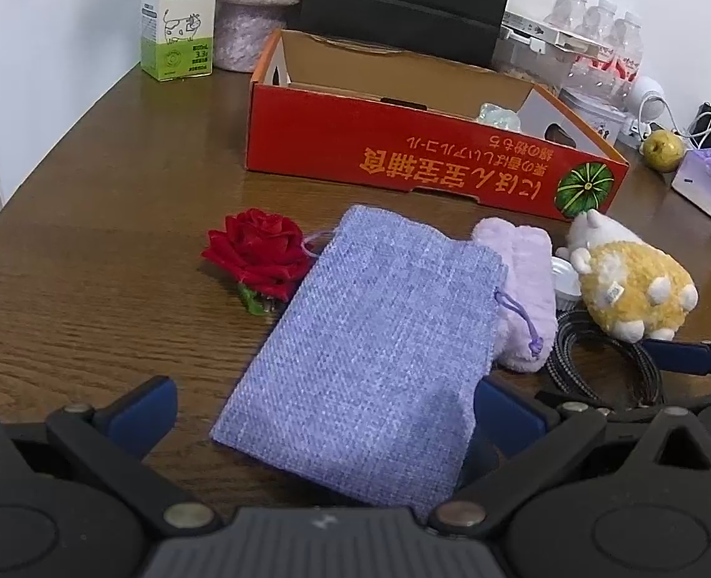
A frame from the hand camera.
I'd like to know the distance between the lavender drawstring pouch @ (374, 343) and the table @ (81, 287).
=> Around 162 millimeters, point to point.
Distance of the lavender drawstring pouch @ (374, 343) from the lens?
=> Maybe 189 millimeters.
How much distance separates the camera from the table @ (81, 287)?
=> About 223 millimeters.
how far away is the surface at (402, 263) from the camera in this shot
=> The camera is 219 millimeters from the surface at (402, 263).
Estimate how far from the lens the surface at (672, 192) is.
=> I'd estimate 566 millimeters.
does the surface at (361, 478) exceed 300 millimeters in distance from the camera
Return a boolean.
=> False
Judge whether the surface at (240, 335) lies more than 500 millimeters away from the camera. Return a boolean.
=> False
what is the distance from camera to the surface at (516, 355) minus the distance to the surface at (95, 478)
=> Looks like 158 millimeters.
